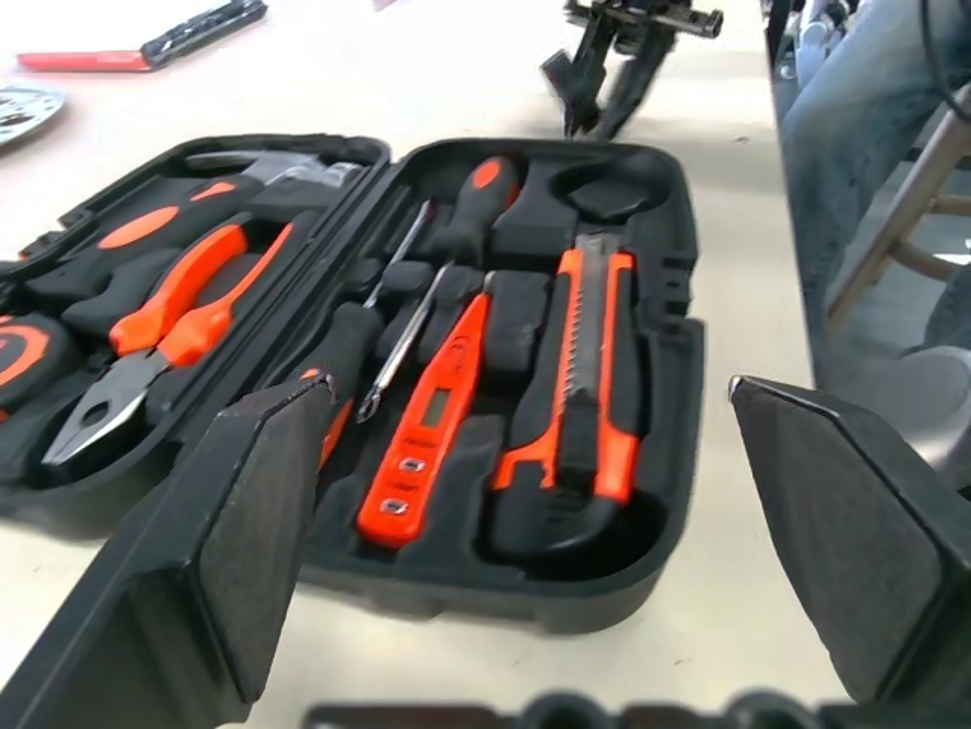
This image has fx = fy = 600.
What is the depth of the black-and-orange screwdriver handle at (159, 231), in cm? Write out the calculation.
Real size ≈ 11.1 cm
Edges: (41, 295), (257, 180)
Size in the image = √((257 - 41)² + (295 - 180)²) = 245 px
Distance from the camera = focal length × real size / size in the image = 600 × 11.1 / 245 = 27.2 cm
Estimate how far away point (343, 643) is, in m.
0.155
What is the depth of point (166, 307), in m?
0.229
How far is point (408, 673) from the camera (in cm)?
14.7
